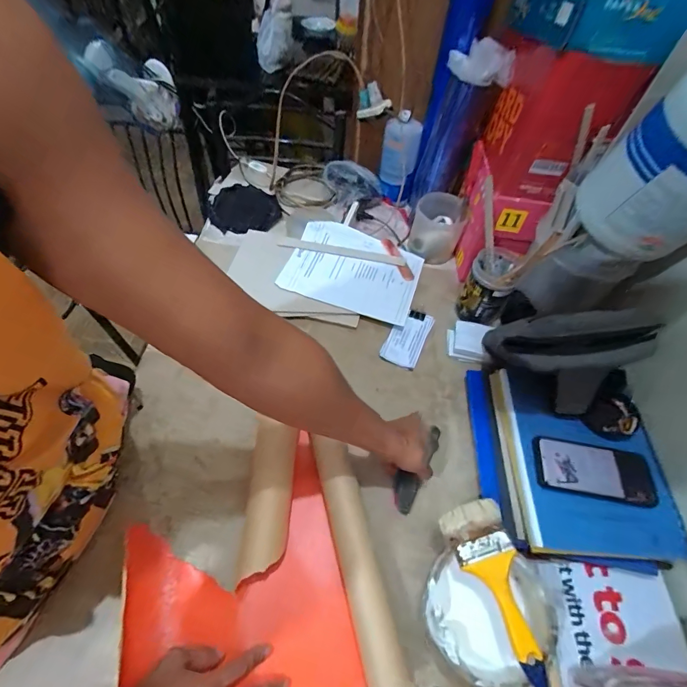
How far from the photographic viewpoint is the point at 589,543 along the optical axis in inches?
19.91

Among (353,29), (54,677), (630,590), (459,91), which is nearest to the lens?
(54,677)

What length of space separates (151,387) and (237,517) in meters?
0.28

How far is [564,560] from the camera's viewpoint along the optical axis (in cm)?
52.8

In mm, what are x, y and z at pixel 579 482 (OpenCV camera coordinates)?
(346, 203, 540)

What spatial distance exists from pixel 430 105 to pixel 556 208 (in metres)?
0.38

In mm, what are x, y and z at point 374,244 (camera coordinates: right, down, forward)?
(72, -229, 851)

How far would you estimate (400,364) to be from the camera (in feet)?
2.29

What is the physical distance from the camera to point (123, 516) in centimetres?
53.4

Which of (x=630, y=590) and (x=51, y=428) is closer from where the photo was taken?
(x=51, y=428)

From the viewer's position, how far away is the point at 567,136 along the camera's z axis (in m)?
0.55

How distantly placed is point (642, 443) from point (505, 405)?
0.683 ft

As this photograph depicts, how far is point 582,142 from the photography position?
540 mm

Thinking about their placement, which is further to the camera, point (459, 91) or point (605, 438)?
point (459, 91)

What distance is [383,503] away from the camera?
1.853ft

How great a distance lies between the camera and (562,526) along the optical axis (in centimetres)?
51.5

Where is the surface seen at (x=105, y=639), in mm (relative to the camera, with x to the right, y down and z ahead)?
(-292, 363, 453)

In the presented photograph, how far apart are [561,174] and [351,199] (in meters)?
0.48

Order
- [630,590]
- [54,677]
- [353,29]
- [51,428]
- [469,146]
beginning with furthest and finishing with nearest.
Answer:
[353,29] → [469,146] → [630,590] → [54,677] → [51,428]

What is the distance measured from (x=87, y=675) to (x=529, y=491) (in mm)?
611

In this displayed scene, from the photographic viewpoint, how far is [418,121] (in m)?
0.84

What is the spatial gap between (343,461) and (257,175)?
32.24 inches

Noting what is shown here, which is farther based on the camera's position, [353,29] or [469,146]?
[353,29]
